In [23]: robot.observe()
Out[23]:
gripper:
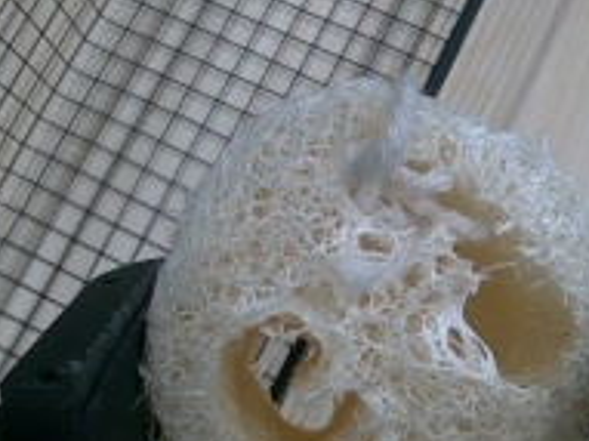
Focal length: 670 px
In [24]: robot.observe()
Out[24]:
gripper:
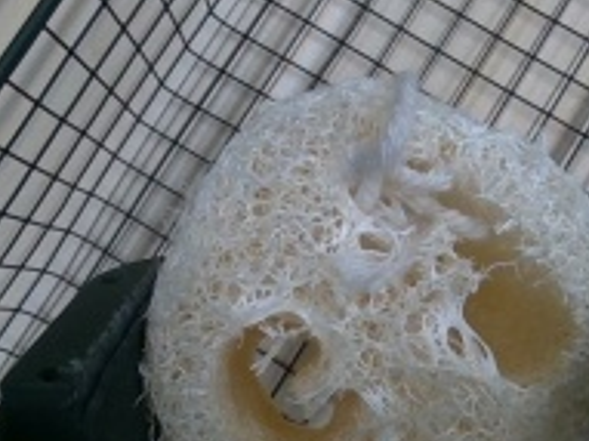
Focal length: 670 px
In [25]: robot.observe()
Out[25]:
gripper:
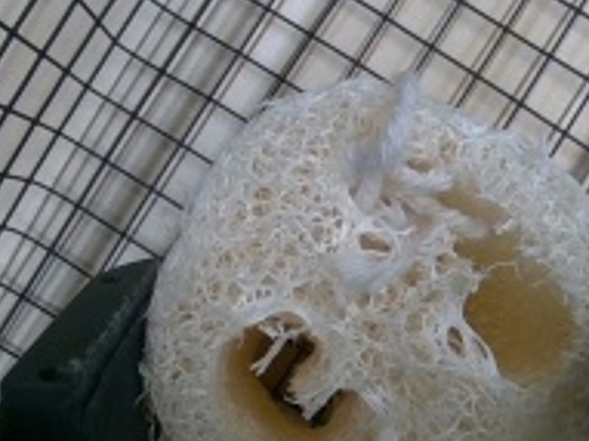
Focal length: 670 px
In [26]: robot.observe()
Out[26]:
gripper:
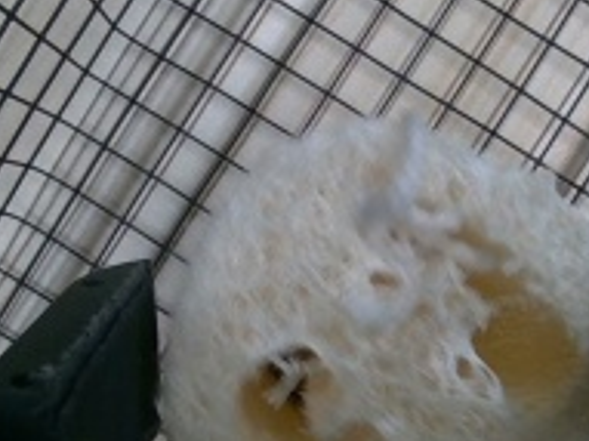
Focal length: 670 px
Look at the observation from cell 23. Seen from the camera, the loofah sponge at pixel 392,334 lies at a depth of 68 millimetres.
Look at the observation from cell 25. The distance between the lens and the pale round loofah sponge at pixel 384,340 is 68 millimetres.
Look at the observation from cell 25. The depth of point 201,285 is 69 millimetres.
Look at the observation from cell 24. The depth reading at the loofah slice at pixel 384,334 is 68 millimetres.
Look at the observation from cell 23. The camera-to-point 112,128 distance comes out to 288 millimetres.
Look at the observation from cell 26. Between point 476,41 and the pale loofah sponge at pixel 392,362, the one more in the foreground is the pale loofah sponge at pixel 392,362.
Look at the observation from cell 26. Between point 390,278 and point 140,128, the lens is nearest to point 390,278.
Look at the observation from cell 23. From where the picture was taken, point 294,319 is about 68 millimetres away.
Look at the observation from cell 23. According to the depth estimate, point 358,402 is 70 millimetres from the camera.
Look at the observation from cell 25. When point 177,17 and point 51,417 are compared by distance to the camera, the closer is point 51,417.
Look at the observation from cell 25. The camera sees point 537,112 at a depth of 163 millimetres.
